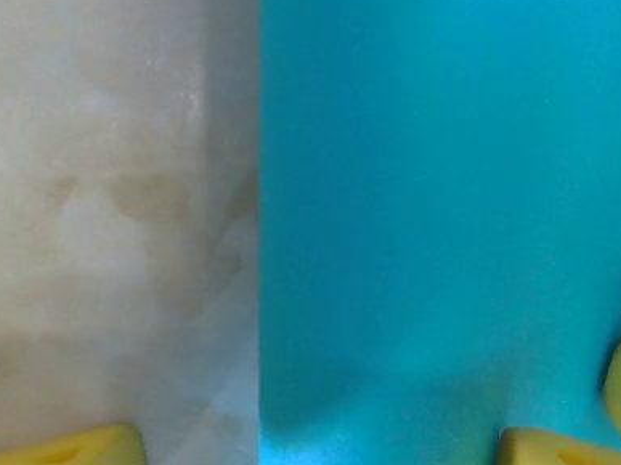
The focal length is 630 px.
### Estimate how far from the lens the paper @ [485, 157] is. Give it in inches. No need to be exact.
It's roughly 4 inches from the lens.

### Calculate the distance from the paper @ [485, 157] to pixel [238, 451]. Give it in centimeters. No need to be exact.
approx 6 centimeters

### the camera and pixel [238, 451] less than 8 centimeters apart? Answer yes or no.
No

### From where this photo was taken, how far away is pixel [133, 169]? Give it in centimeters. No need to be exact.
Its depth is about 8 centimeters.

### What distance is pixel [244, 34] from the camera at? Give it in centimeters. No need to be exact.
8 centimeters from the camera.

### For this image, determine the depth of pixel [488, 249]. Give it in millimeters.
The camera is 101 millimeters from pixel [488, 249].

